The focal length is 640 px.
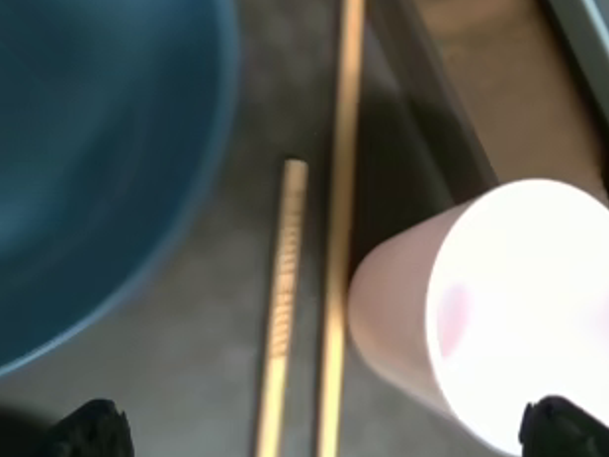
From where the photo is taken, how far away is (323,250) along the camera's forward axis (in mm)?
247

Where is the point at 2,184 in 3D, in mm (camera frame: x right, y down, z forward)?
(-98, -14, 210)

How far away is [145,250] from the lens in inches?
7.10

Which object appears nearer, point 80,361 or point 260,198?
point 80,361

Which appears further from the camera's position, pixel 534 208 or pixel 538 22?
pixel 538 22

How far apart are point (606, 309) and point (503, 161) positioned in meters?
0.104

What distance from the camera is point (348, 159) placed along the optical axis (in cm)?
24.9

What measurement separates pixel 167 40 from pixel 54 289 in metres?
0.085

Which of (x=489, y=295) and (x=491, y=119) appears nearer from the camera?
(x=489, y=295)

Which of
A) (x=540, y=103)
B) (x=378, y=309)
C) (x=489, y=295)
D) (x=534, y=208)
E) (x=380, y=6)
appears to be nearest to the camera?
(x=534, y=208)

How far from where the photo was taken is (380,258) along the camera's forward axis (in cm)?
21.8

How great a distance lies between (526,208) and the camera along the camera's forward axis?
7.31 inches

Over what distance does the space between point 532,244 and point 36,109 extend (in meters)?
0.169

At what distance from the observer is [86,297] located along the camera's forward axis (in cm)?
17.7

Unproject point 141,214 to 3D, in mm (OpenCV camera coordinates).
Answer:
(-48, -4, 193)

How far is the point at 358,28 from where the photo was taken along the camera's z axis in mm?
256

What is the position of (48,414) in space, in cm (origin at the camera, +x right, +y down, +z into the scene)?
(-8.3, 6.0, 21.1)

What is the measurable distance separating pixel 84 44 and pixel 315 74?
0.285ft

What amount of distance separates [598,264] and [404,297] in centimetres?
6.2

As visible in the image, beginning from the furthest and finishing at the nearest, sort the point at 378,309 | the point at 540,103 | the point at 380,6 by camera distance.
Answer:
the point at 540,103 → the point at 380,6 → the point at 378,309

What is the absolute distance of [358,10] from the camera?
0.257 metres

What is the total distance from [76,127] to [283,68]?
0.081 m

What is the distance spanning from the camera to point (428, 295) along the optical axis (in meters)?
0.165
